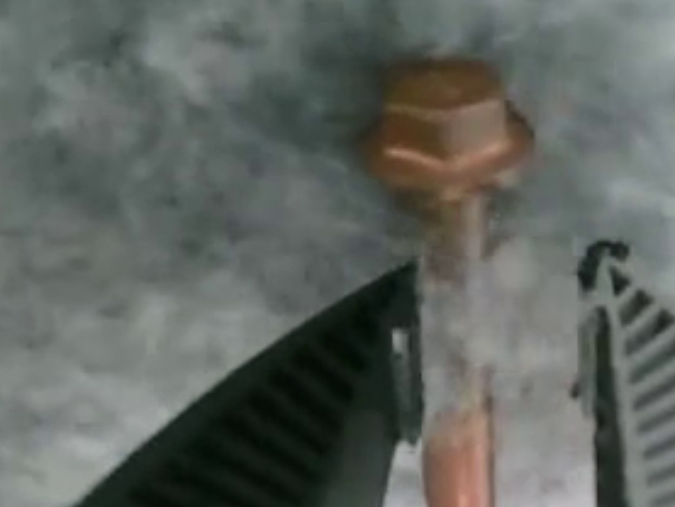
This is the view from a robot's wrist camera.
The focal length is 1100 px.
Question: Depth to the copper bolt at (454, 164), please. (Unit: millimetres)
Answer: 119 mm

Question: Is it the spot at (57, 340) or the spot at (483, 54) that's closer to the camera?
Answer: The spot at (483, 54)

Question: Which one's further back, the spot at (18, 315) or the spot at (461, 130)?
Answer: The spot at (18, 315)

